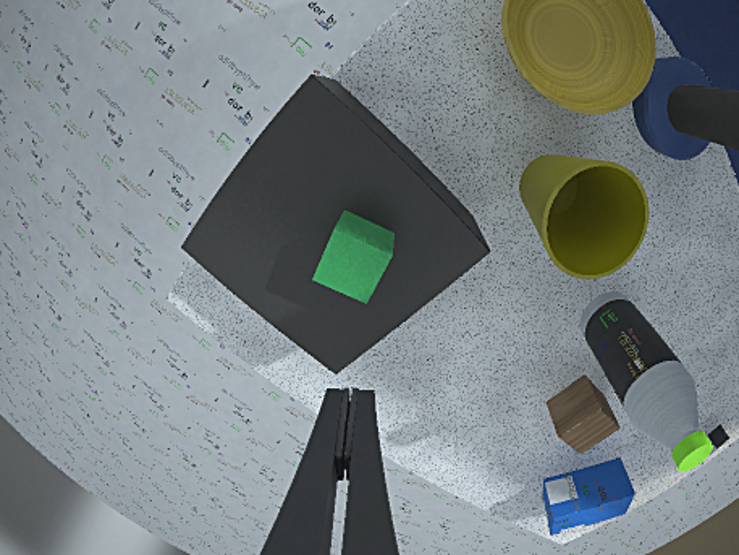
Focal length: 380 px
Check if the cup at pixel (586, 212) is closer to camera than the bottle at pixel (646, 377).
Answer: no
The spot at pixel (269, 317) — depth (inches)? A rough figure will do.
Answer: 11 in
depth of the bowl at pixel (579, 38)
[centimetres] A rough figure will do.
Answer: 21 cm
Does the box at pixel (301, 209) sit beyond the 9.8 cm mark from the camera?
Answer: yes
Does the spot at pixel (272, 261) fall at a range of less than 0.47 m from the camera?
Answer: yes
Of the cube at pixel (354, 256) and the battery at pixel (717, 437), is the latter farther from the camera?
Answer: yes
